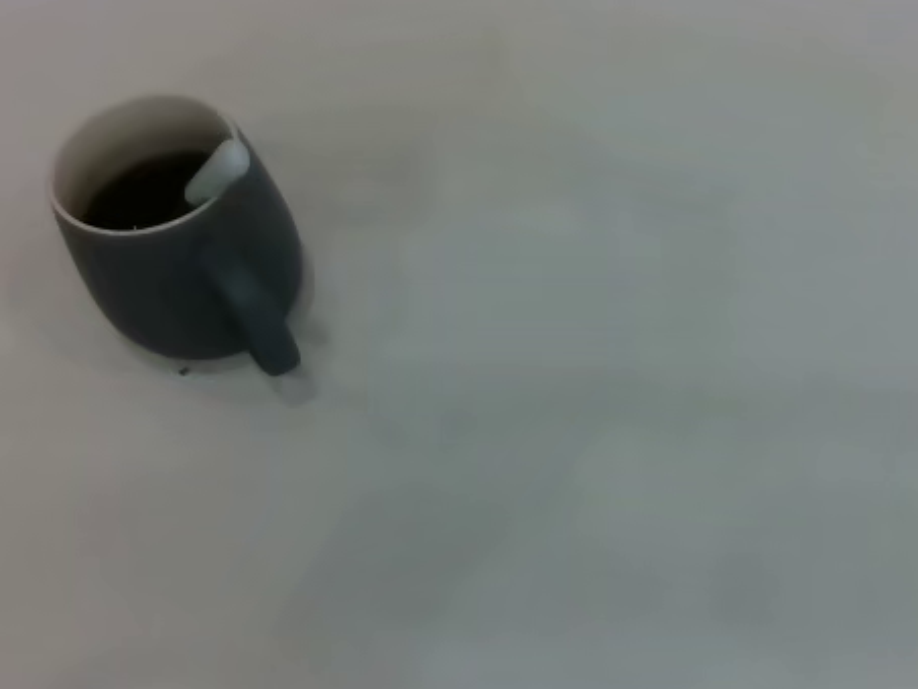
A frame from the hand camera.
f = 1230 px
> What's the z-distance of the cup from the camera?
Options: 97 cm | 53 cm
53 cm
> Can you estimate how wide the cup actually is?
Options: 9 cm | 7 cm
9 cm
